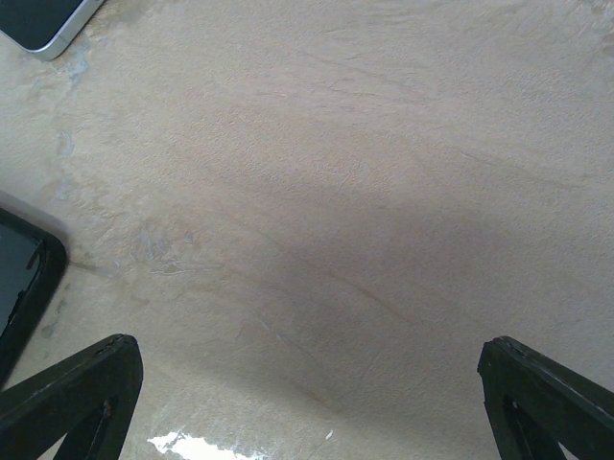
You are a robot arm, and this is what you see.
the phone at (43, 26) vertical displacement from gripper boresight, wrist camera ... 81 mm up
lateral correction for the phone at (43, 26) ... left
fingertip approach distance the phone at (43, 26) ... 141 mm
